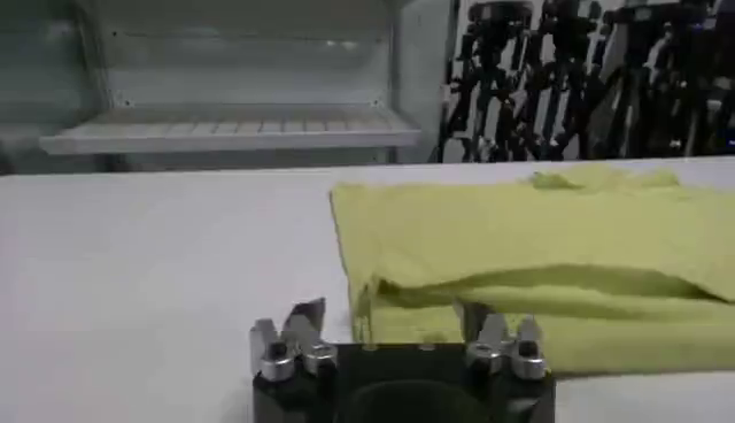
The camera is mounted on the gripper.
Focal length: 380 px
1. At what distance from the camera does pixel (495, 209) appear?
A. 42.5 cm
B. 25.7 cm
A
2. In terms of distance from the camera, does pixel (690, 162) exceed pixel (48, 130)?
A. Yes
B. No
B
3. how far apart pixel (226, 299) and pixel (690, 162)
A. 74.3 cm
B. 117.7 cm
A
